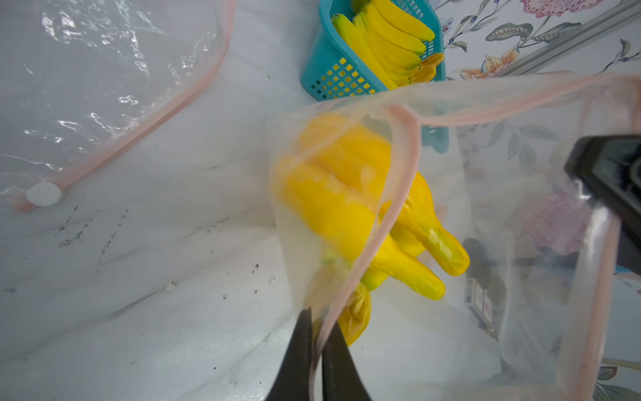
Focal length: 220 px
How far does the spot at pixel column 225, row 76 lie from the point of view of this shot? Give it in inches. 10 in
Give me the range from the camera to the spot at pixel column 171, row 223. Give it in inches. 8 in
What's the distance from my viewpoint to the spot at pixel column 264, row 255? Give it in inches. 10 in
